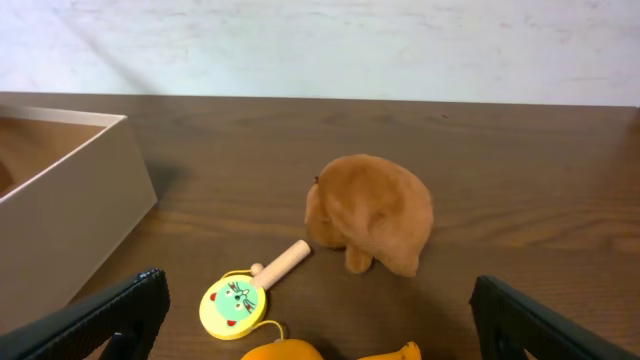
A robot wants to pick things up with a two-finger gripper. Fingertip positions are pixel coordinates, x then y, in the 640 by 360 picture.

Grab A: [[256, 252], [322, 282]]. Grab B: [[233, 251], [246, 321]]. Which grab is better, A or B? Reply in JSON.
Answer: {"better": "A", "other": "finger_hits_object"}

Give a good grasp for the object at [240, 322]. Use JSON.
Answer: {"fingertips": [[237, 268], [260, 343]]}

